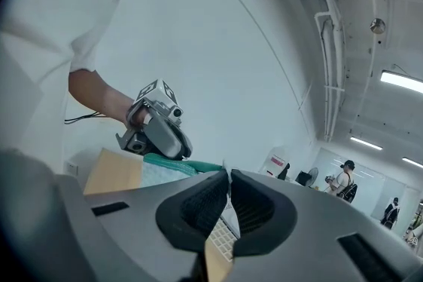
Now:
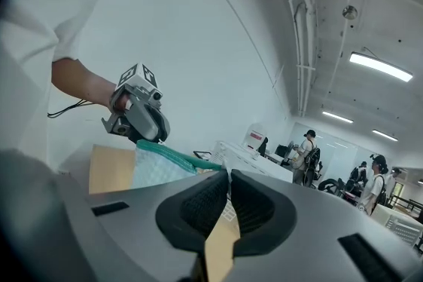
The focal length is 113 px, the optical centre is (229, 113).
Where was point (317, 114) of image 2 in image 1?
[344, 139]
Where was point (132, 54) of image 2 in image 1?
[153, 68]
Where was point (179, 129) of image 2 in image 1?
[194, 146]
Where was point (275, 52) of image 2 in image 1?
[302, 72]
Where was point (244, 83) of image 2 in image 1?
[269, 103]
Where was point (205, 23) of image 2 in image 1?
[229, 40]
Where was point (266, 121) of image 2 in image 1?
[290, 146]
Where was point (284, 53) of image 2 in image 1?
[311, 73]
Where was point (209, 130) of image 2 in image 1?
[226, 150]
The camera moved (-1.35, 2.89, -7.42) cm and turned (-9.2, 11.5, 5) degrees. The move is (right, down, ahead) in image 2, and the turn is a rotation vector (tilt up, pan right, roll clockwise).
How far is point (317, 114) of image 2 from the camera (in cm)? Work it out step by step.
Match in image 1: (344, 139)
Lens distortion: too large to triangulate
Depth by eye ≈ 438.1 cm
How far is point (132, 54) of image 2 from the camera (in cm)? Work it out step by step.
Match in image 1: (153, 68)
Lens distortion: too large to triangulate
Depth by eye ≈ 50.2 cm
